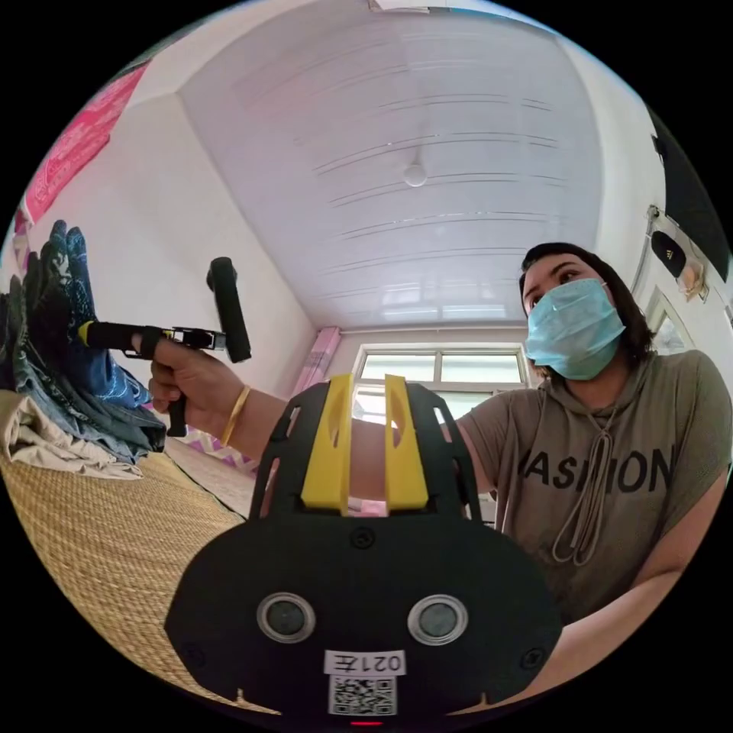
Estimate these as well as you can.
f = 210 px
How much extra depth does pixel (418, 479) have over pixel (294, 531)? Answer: 0.9 in
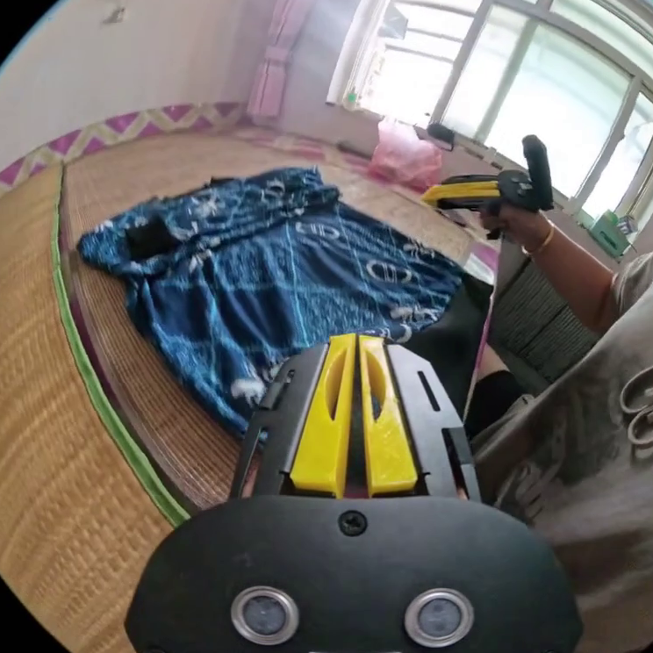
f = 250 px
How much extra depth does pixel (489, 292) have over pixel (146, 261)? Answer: 6.8 in
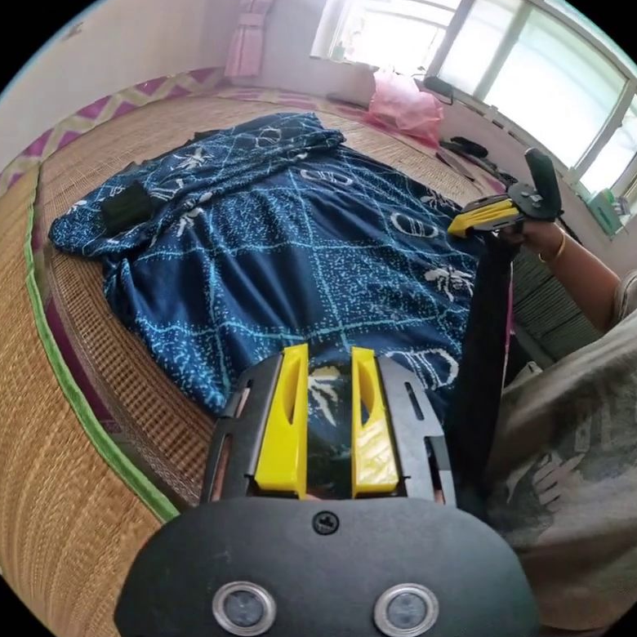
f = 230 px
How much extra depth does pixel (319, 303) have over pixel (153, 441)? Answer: 3.8 in
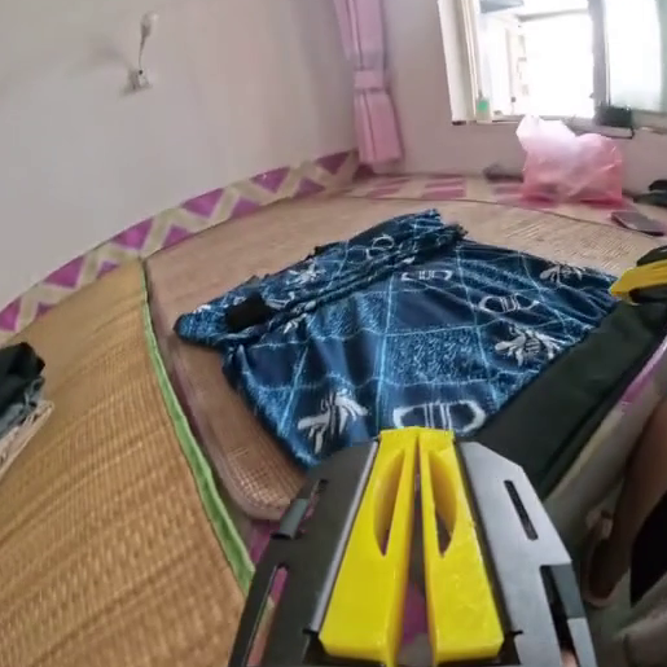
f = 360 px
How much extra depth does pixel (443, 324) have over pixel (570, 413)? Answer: 8.4 in
